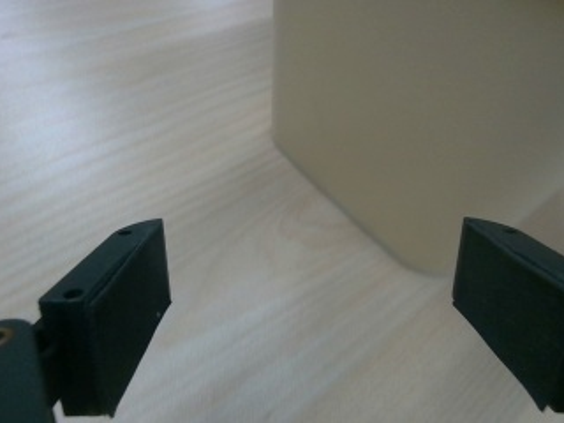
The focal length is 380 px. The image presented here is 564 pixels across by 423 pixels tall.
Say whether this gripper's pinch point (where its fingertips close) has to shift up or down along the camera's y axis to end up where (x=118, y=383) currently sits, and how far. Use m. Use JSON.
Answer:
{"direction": "down", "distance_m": 0.026}

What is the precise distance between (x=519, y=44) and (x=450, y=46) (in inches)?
0.65

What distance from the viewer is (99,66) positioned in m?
0.268

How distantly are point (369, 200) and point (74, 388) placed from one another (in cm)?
14.9

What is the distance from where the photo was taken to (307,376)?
0.154 metres

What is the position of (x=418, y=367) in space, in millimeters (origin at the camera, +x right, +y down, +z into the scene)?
(57, 65, 159)

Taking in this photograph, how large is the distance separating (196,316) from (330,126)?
0.347 feet

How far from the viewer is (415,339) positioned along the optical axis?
0.166 meters

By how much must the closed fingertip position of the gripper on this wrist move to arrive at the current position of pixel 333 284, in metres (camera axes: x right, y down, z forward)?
(0.015, 0.027, 0.065)

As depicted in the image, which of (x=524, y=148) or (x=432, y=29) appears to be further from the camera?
(x=524, y=148)

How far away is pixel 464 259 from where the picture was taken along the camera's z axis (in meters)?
0.095

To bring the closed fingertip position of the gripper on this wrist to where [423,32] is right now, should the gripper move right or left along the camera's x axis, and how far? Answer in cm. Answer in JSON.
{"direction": "right", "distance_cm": 3.0}

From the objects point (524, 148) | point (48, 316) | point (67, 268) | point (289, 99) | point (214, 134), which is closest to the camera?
point (48, 316)

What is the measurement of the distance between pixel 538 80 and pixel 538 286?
0.232 ft

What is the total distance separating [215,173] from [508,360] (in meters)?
0.168

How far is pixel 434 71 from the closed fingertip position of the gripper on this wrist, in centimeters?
6.5

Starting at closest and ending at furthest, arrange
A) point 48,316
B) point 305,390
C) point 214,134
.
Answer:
point 48,316 → point 305,390 → point 214,134

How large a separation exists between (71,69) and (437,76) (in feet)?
0.807

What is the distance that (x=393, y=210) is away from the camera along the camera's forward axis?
0.178 m

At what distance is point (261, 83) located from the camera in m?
0.271

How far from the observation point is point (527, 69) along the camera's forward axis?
0.326 feet

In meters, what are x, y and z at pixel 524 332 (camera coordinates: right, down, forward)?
(0.048, 0.024, 0.076)

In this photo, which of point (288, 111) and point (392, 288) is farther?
point (288, 111)

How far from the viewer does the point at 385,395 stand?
15.1 centimetres

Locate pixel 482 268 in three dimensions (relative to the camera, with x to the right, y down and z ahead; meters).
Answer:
(0.046, 0.013, 0.088)

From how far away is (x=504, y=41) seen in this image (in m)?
0.092

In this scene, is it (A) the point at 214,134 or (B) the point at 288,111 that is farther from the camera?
(A) the point at 214,134
